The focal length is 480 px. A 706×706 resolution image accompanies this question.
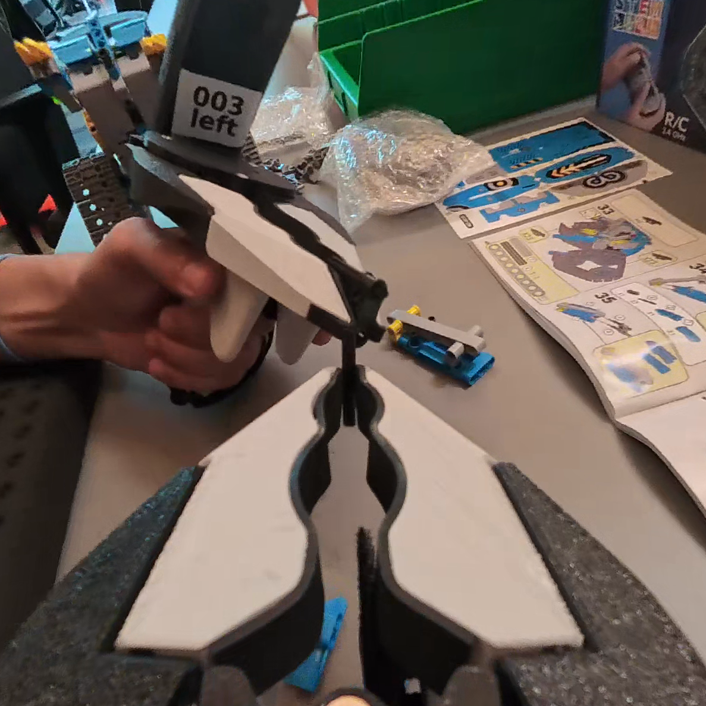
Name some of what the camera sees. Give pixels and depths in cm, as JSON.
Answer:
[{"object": "thin black axle", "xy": [348, 353], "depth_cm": 15.1}, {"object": "green bin", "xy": [463, 35], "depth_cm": 44.8}, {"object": "sticker sheet", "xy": [549, 183], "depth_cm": 41.4}]

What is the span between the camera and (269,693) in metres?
0.175

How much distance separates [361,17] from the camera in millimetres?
601

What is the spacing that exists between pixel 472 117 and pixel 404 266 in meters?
0.220

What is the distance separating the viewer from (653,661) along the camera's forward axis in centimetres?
5.6

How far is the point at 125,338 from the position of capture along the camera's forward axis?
27.9cm

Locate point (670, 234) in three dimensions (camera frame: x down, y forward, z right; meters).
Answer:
(-0.073, 0.330, 0.210)

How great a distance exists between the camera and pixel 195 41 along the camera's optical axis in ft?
0.749

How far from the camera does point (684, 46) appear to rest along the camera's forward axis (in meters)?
0.381

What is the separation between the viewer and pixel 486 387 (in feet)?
0.889

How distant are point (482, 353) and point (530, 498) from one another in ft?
0.668

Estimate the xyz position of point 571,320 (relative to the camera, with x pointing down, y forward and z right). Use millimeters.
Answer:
(-14, 275, 124)

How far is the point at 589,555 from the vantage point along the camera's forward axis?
0.234 ft
